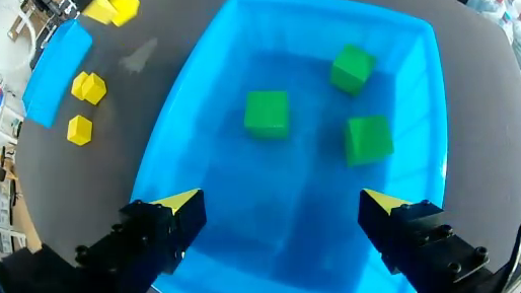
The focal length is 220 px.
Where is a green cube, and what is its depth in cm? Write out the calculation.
Position in the image: (268, 108)
Endpoints: (245, 115), (288, 115)
Apparent size = 288 − 245 = 43 px
Physical size ≈ 3.1 cm
Distance from the camera = focal length × physical size / apparent size = 220 × 3.1 / 43 = 15.9 cm
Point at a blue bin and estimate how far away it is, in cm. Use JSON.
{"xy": [281, 269], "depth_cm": 13.7}
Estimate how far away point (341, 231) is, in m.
0.145
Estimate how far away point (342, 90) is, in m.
0.188
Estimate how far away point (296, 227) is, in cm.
15.0
